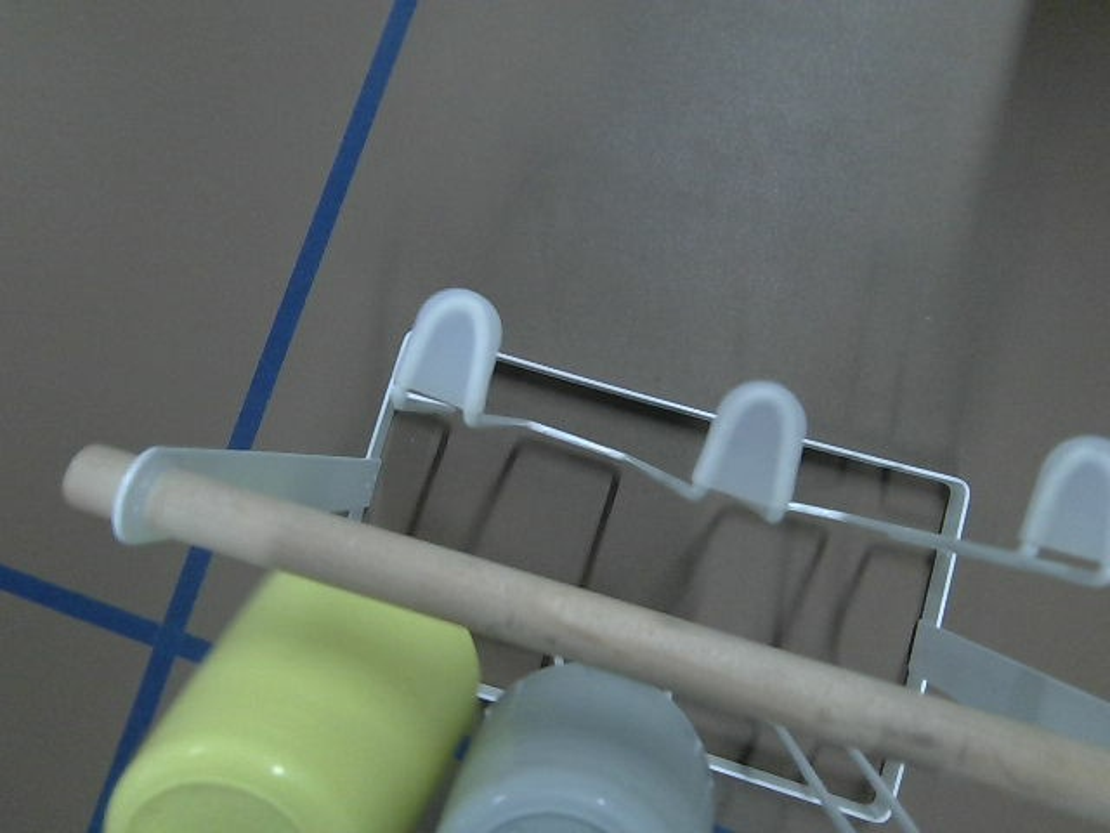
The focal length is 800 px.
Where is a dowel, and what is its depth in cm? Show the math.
Pixel: (741, 677)
Edge pixels: (624, 672), (644, 609)
Span in the image = sqrt((644 - 624)^2 + (672 - 609)^2) = 66 px
Actual span ≈ 1.2 cm
Distance from the camera = focal length * actual span / span in the image = 800 * 1.2 / 66 = 14.5 cm
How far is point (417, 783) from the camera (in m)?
0.180
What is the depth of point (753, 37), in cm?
33.8
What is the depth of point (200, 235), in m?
0.344
